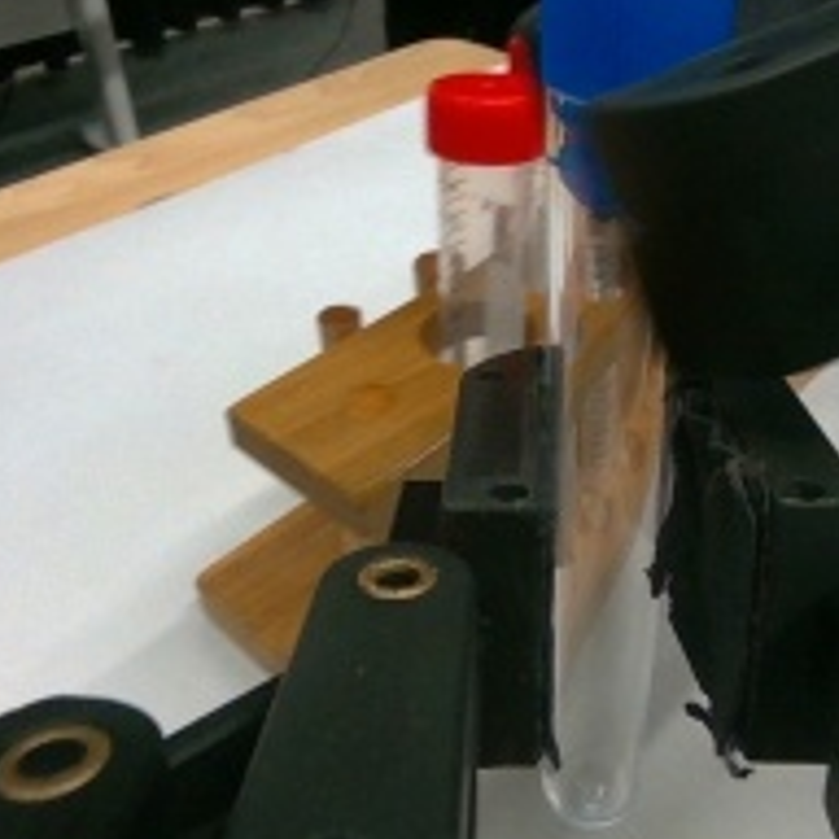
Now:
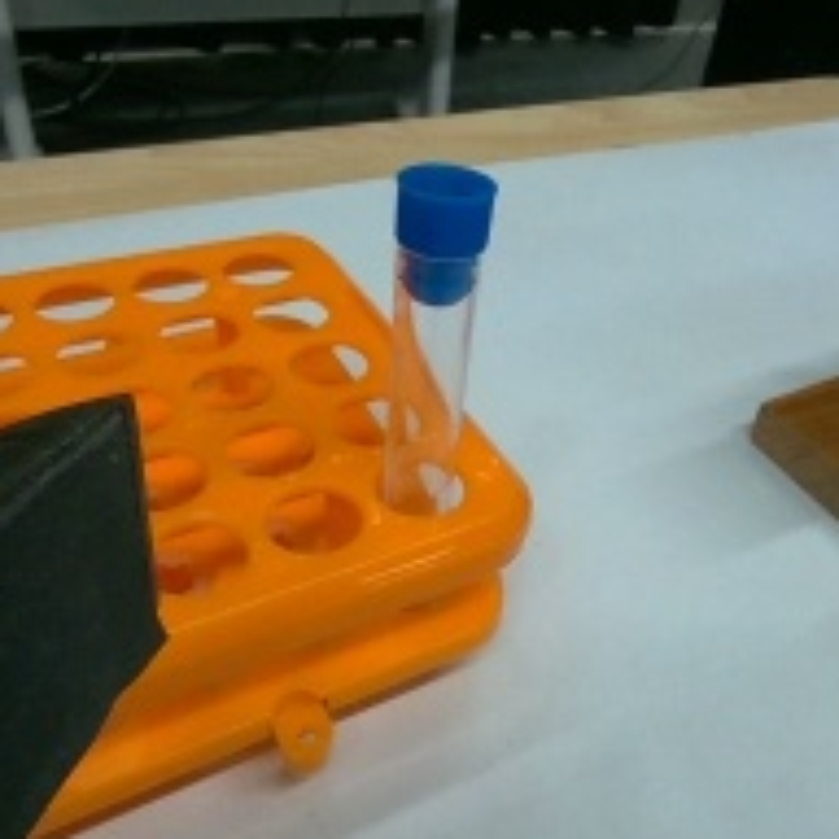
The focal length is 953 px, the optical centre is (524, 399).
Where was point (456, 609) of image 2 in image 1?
out of view
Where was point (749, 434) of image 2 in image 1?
[203, 612]
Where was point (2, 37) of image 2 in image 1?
out of view
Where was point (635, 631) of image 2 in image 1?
out of view
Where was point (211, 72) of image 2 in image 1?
out of view
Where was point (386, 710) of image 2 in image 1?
out of view
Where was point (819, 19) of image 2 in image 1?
out of view
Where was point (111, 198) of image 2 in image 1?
out of view
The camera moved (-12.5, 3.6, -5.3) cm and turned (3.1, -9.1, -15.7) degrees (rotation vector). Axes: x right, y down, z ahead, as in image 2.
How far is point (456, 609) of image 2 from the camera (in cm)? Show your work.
Match in image 1: out of view, so can't triangulate
Depth by eye: about 20.0 cm
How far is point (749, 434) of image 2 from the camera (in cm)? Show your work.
Match in image 1: (203, 612)
Lens distortion: small
With the camera's turn undone = (203, 612) rotated by (-3.1, 9.1, 15.7) degrees = (310, 584)
Shift in x = 310 - 749 = -439 px
Pixels from centre = 310 - 524 = -214 px
Depth = (focal length * move right - pixels from centre * move ahead) / shift = (953 * (-12.5) - (-214) * (-5.3)) / (-439) = (-11912.5 - 1134.2) / (-439) = -13046.7 / (-439) = 29.7 cm
